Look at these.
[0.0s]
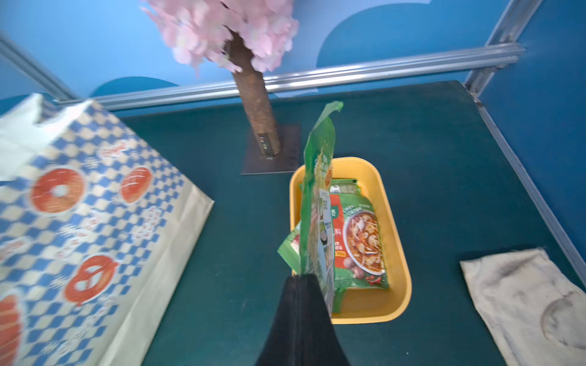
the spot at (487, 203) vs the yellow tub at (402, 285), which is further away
the spot at (487, 203)
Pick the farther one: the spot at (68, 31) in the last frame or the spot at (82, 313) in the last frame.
the spot at (68, 31) in the last frame
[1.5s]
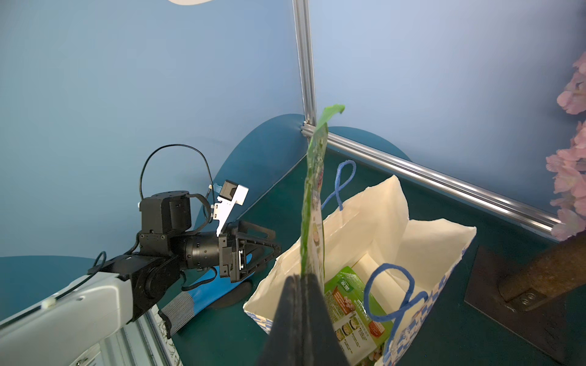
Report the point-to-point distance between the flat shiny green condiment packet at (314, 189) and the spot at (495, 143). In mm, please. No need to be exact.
565mm
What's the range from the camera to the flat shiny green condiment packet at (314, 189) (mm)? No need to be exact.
114mm
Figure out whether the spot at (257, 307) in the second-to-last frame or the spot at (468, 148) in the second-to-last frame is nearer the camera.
the spot at (257, 307) in the second-to-last frame
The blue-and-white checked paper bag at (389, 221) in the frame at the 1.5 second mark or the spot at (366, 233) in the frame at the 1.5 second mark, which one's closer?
the blue-and-white checked paper bag at (389, 221) in the frame at the 1.5 second mark
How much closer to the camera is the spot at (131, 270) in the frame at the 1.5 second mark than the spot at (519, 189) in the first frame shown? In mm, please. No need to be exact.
125mm
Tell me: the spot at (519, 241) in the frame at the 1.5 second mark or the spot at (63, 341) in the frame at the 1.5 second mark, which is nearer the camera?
the spot at (63, 341) in the frame at the 1.5 second mark
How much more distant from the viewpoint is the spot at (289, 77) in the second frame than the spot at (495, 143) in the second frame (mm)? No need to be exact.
206mm
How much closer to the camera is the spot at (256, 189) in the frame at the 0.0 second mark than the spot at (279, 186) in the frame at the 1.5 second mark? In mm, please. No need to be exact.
264mm
